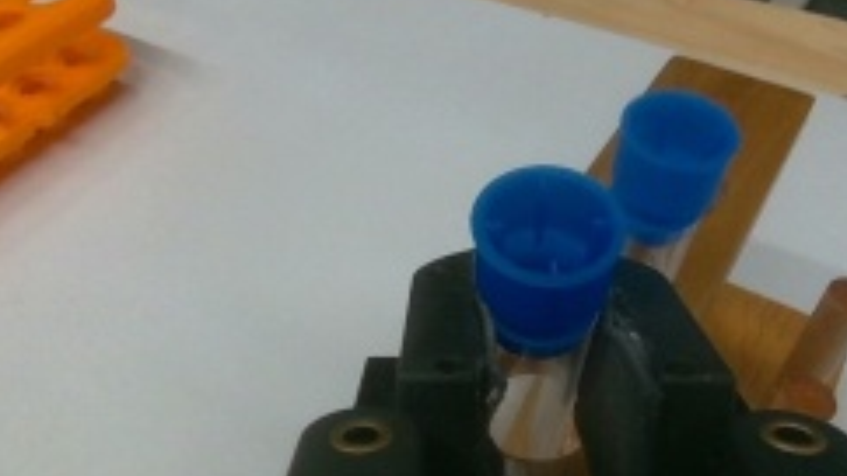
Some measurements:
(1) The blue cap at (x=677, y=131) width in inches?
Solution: 0.5 inches
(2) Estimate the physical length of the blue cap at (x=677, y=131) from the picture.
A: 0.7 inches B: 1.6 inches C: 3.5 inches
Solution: A
